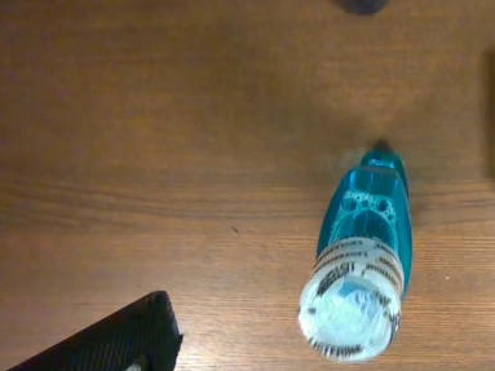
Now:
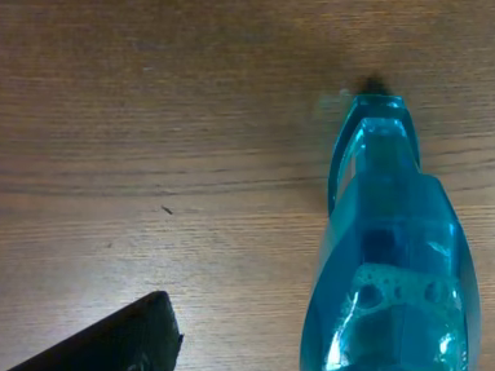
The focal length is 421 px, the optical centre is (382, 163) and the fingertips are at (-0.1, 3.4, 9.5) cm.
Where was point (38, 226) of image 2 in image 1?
[147, 238]
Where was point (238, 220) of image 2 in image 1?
[283, 240]
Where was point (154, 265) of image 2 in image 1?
[219, 273]
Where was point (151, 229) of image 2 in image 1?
[223, 244]
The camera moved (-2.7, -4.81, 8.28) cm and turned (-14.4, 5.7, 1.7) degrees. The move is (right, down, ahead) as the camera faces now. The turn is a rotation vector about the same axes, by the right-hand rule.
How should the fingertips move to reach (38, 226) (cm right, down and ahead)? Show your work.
Same point in image 1: (147, 238)
Lens distortion: small
With the camera's turn undone = (147, 238) rotated by (14.4, -5.7, -1.7) degrees = (94, 141)
Parallax in y = 141 - 226 = -85 px
Pixels from centre = 141 - 163 = -22 px
Depth = (focal length × move down - pixels from centre × move ahead) / parallax = (421 × (-4.81) - (-22) × 8.28) / (-85) = (-2025.01 - (-182.16)) / (-85) = -1842.85 / (-85) = 21.7 cm
Right of the camera ≈ -18.0 cm
Down from the camera ≈ 3.3 cm
Offset = (right, down, depth) - fingertips = (-18.0, 3.3, 21.7) - (-0.1, 3.4, 9.5) = (-17.9, -0.1, 12.2) cm
Between the fingers? no
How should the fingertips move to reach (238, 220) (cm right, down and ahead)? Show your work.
Same point in image 1: (283, 240)
Lens distortion: small
With the camera's turn undone = (283, 240) rotated by (14.4, -5.7, -1.7) degrees = (240, 137)
Parallax in y = 137 - 220 = -83 px
Pixels from centre = 137 - 163 = -26 px
Depth = (focal length × move down - pixels from centre × move ahead) / parallax = (421 × (-4.81) - (-26) × 8.28) / (-83) = (-2025.01 - (-215.28)) / (-83) = -1809.73 / (-83) = 21.8 cm
Right of the camera = (x - centre x) × depth / focal length = (238 - 382) × 21.8 / 421 = -7.5 cm
Down from the camera = (y - centre y) × depth / focal length = (220 - 163) × 21.8 / 421 = 3.0 cm
Offset = (right, down, depth) - fingertips = (-7.5, 3.0, 21.8) - (-0.1, 3.4, 9.5) = (-7.4, -0.4, 12.3) cm
Between the fingers? no
